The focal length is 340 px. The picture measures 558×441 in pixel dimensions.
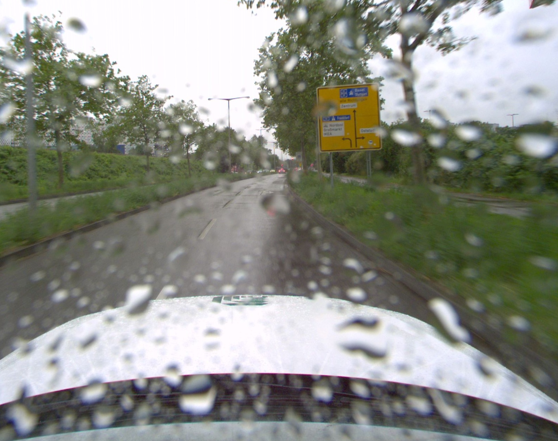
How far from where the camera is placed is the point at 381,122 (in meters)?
15.5

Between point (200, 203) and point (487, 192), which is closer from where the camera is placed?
point (200, 203)

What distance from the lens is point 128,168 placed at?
6095 centimetres

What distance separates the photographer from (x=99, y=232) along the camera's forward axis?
790 cm

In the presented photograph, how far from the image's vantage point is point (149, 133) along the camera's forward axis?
3723 centimetres

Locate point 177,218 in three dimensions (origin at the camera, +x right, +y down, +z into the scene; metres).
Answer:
(-3.19, -0.08, 10.34)

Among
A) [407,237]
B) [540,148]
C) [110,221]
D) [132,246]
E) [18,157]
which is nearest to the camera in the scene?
[407,237]

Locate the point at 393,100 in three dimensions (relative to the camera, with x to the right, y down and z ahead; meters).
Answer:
(5.15, -5.46, 15.72)

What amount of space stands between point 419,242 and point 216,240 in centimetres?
389

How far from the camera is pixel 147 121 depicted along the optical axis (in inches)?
1360

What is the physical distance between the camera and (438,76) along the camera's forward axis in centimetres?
1499

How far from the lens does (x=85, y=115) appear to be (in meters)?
25.1

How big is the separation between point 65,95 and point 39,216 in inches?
578

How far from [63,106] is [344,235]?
67.3 ft

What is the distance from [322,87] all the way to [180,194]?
8.99 meters

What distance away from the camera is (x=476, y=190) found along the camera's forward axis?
1674 centimetres

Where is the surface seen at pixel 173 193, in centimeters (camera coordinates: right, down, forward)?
(-531, -134, 1650)

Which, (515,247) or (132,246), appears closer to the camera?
(515,247)

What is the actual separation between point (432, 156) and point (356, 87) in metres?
9.07

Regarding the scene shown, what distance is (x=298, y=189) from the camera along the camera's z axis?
17.4 metres

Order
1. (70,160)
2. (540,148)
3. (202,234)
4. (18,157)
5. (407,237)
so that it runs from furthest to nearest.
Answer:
(70,160), (18,157), (540,148), (202,234), (407,237)

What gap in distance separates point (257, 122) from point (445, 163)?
1158 cm

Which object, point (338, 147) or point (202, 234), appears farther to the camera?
point (338, 147)
